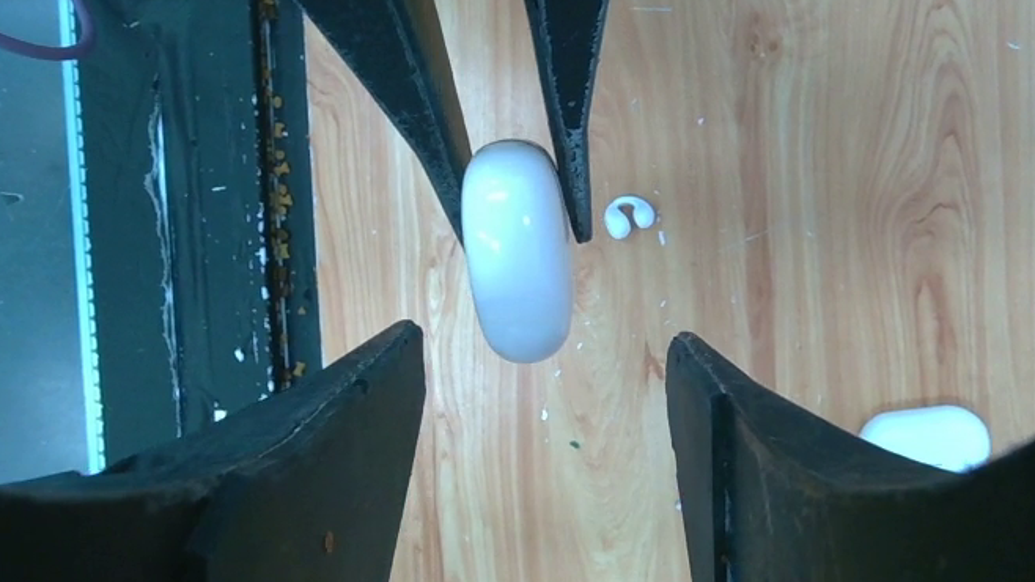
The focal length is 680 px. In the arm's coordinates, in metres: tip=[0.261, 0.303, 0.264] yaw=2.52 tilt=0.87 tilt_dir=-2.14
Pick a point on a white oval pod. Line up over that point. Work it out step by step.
White oval pod: at (515, 216)
Spot straight below the gripper: (544, 339)
Error right in the picture: about -0.005 m
Error up in the picture: about 0.027 m
Picture right, in the arm's axes = (cos(yaw), sin(yaw)) = (cos(2.52), sin(2.52)) = (-0.813, 0.582)
Picture up, in the arm's axes = (-sin(yaw), cos(yaw)) = (-0.582, -0.813)
Move = error right * picture right + error up * picture up = -0.005 * (-0.813, 0.582) + 0.027 * (-0.582, -0.813) = (-0.012, -0.025) m
Target = tip + move = (0.261, 0.303) + (-0.012, -0.025) = (0.249, 0.278) m
Length of the move = sqrt((-0.012)^2 + (-0.025)^2) = 0.028 m
Lined up before moving (within 0.02 m)? 0.028 >= 0.02, so no
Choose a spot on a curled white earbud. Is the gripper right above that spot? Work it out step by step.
Curled white earbud: at (644, 214)
Spot straight below the gripper: (544, 339)
Error right in the picture: about 0.030 m
Error up in the picture: about 0.041 m
Picture right, in the arm's axes = (cos(yaw), sin(yaw)) = (cos(2.52), sin(2.52)) = (-0.813, 0.582)
Picture up, in the arm's axes = (-sin(yaw), cos(yaw)) = (-0.582, -0.813)
Move = error right * picture right + error up * picture up = 0.030 * (-0.813, 0.582) + 0.041 * (-0.582, -0.813) = (-0.048, -0.016) m
Target = tip + move = (0.261, 0.303) + (-0.048, -0.016) = (0.213, 0.287) m
Length of the move = sqrt((-0.048)^2 + (-0.016)^2) = 0.051 m
Lined up (within 0.02 m)? 0.051 >= 0.02, so no
